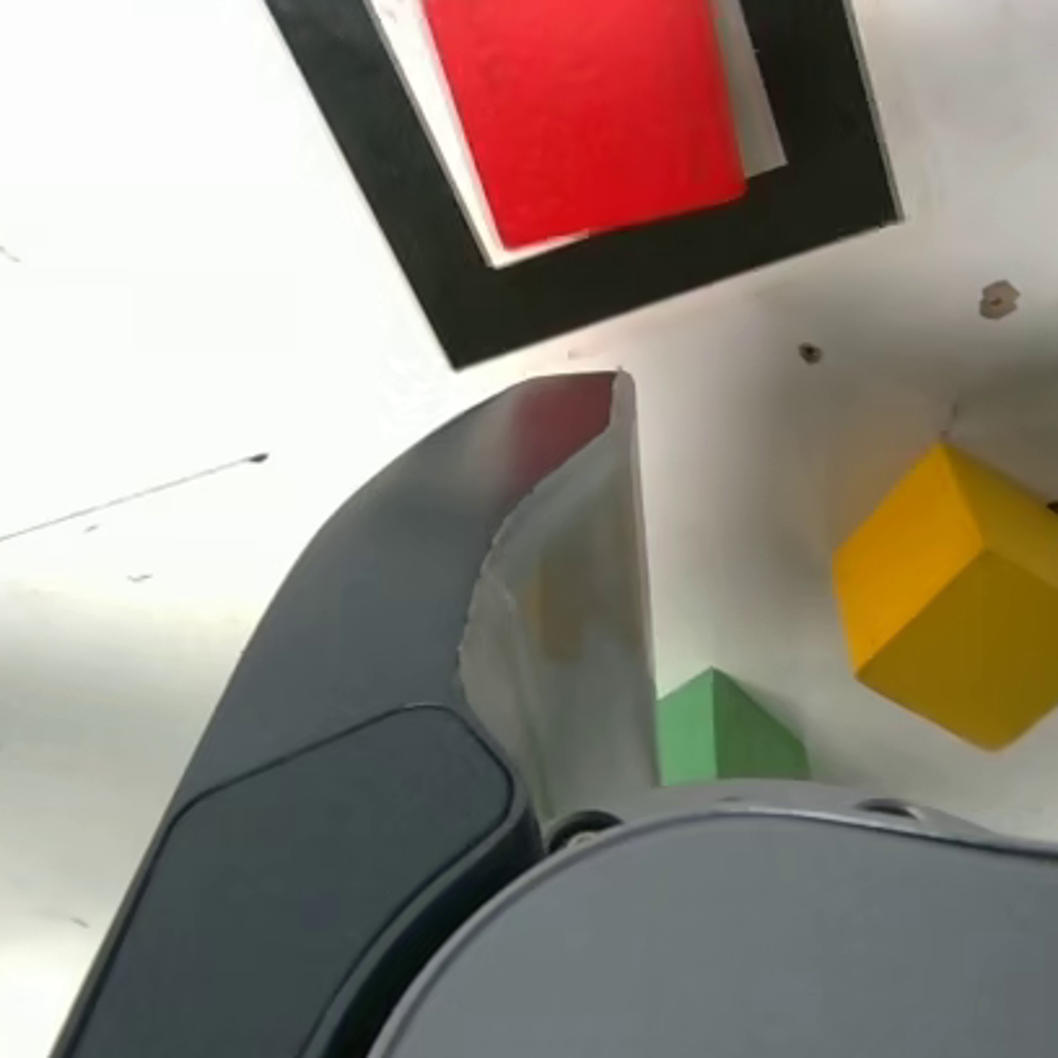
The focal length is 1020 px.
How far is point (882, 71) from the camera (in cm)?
18.2
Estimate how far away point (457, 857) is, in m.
0.06
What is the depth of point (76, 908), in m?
0.33
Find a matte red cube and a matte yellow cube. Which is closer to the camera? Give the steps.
Matte red cube: pixel (574, 40), depth: about 14.4 cm
Matte yellow cube: pixel (978, 605), depth: about 19.5 cm
Comparison: 14.4 < 19.5
Closer: matte red cube
